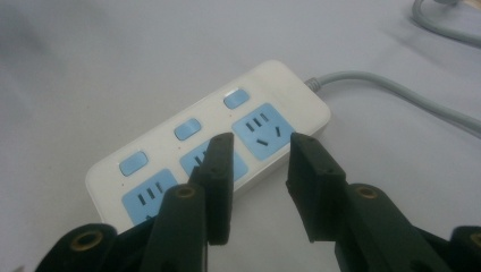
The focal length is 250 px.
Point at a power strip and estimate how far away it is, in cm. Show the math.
Position in the image: (264, 107)
Edges: (102, 218), (312, 91)
Size in the image = sqrt((312 - 102)**2 + (218 - 91)**2) = 245 px
True size ~ 16.4 cm
Distance from the camera = focal length * true size / size in the image = 250 * 16.4 / 245 = 16.7 cm
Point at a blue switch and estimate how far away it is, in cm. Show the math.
Position in the image: (135, 161)
Edges: (122, 171), (145, 155)
Size in the image = sqrt((145 - 122)**2 + (171 - 155)**2) = 28 px
True size ~ 1.8 cm
Distance from the camera = focal length * true size / size in the image = 250 * 1.8 / 28 = 16.1 cm
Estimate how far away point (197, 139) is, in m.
0.169
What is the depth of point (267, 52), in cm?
24.0
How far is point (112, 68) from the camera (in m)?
0.234
